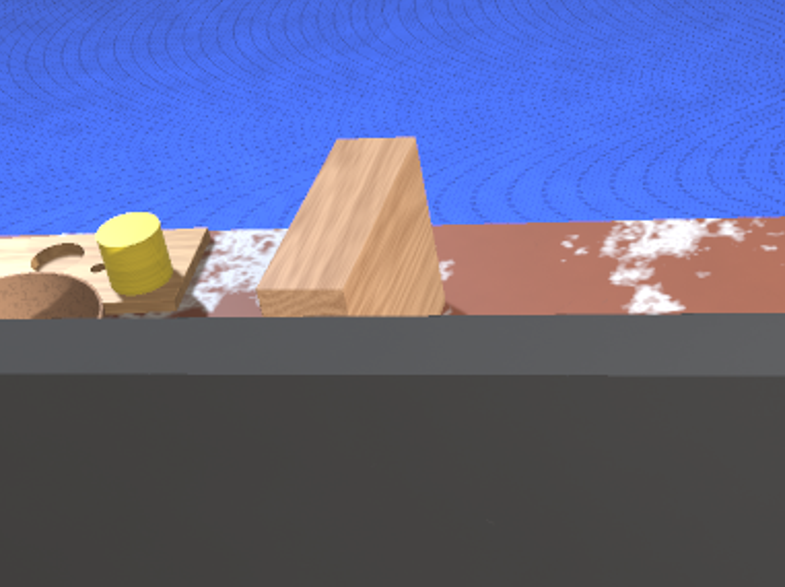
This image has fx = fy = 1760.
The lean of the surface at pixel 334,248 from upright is 90 degrees.
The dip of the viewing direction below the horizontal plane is 33 degrees.
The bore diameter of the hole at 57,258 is 0.04 m.
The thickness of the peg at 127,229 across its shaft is 0.04 m.
